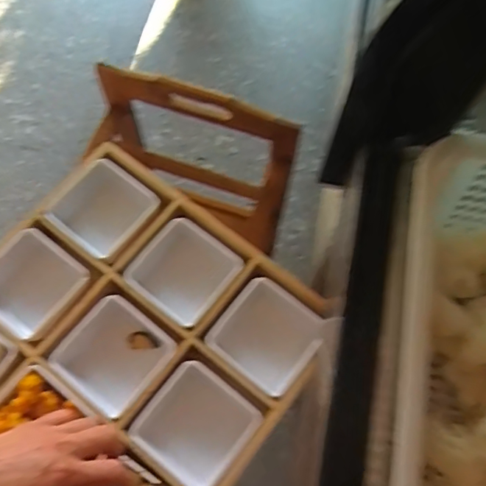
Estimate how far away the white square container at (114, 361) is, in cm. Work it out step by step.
Edge pixels: (146, 316), (78, 393)
True size ~ 10.4 cm
Size in pixels = sqrt((146 - 78)**2 + (393 - 316)**2) = 103 px
Focal length ~ 510 px
Distance from the camera = focal length * true size / size in pixels = 510 * 10.4 / 103 = 51.5 cm
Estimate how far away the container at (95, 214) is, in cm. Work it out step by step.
Edge pixels: (133, 177), (73, 240)
True size ~ 9.8 cm
Size in pixels = sqrt((133 - 73)**2 + (240 - 177)**2) = 87 px
Distance from the camera = focal length * true size / size in pixels = 510 * 9.8 / 87 = 57.4 cm
